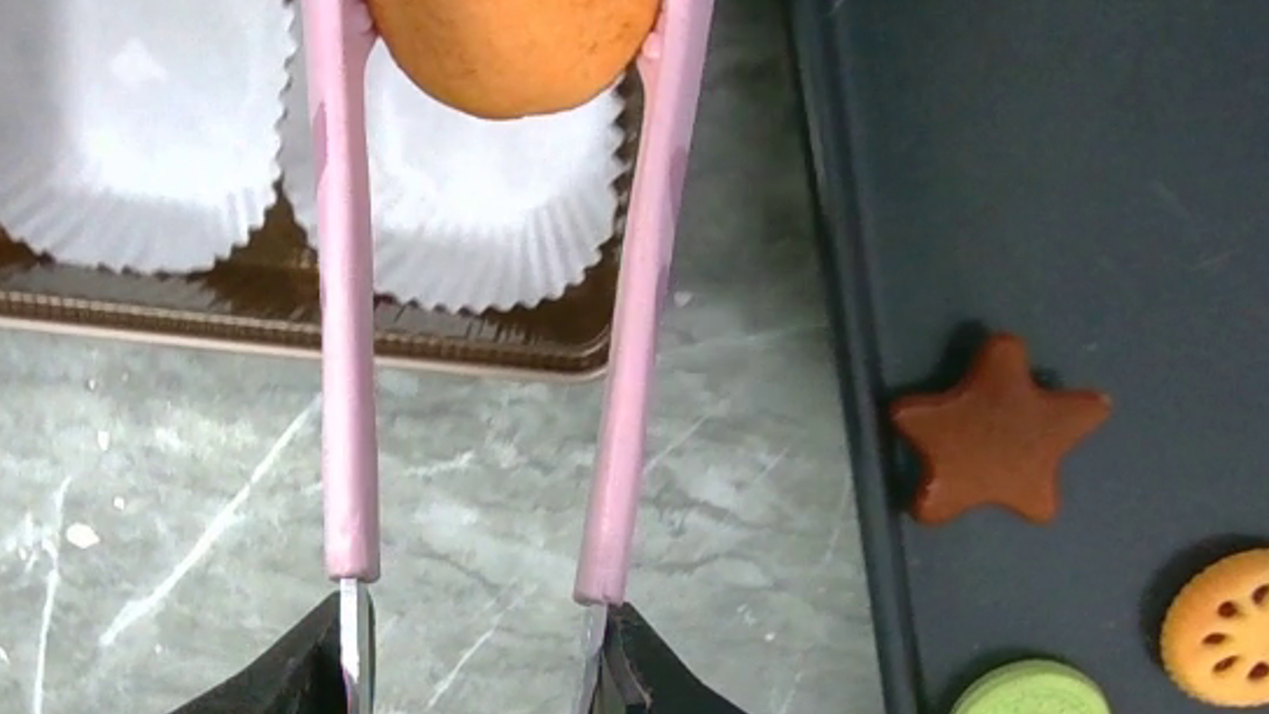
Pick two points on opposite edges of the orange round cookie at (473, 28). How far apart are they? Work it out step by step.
Actual span ≈ 3.6 cm
Opposite edges: (376, 28), (649, 28)
Span in pixels = 649 − 376 = 273 px
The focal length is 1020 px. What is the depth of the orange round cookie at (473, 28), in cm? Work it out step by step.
Distance = focal length × actual span ÷ span in pixels = 1020 × 3.6 ÷ 273 = 13.5 cm
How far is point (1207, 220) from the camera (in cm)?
23.8
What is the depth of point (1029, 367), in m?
0.240
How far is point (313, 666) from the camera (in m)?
0.115
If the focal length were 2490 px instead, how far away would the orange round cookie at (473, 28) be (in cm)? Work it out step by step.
Distance = focal length × actual span ÷ span in pixels = 2490 × 3.6 ÷ 273 = 32.8 cm
